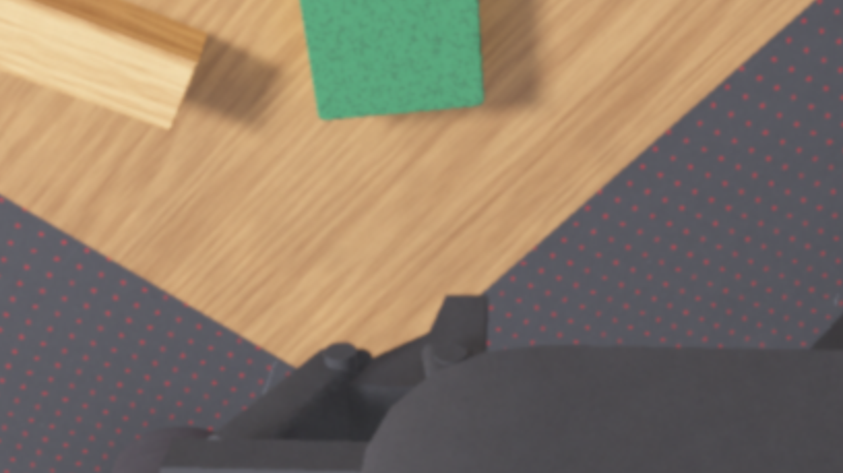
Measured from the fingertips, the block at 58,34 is 31.1 centimetres away.
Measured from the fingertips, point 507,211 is 33.5 centimetres away.
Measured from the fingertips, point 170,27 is 31.4 centimetres away.
